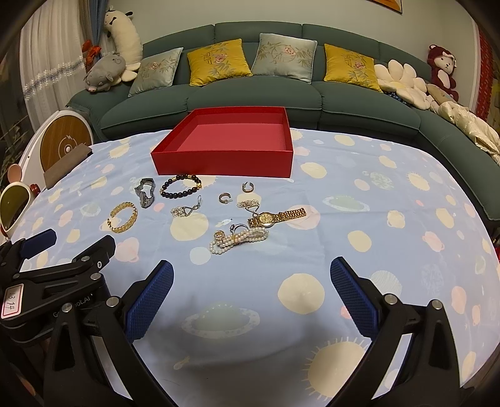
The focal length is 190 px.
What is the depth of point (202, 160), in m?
0.30
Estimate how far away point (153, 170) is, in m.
0.35
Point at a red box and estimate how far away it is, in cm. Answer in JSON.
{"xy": [245, 140], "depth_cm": 40.8}
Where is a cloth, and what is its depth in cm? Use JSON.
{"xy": [249, 325], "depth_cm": 15.4}
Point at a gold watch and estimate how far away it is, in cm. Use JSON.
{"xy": [264, 219], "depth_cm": 24.6}
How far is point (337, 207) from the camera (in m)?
0.26
